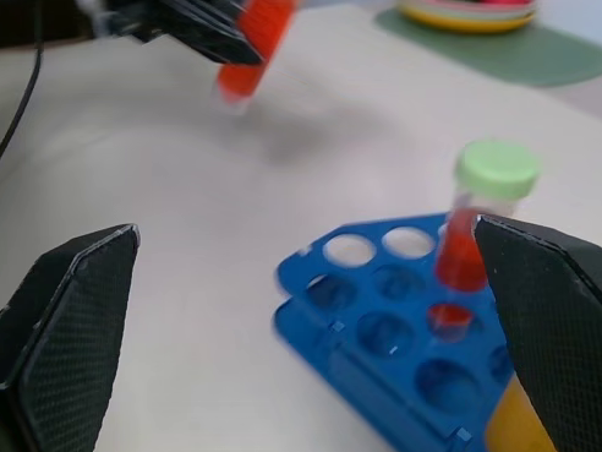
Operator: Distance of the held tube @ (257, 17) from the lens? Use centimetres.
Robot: approx. 27.7 cm
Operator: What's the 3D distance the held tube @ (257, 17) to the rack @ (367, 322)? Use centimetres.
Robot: approx. 18.3 cm
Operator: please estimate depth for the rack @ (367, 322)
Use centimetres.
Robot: approx. 24.1 cm
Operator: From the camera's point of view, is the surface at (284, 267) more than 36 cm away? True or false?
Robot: false
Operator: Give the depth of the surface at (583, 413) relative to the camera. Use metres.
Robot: approx. 0.073 m
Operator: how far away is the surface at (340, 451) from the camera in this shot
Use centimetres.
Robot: approx. 22.9 cm
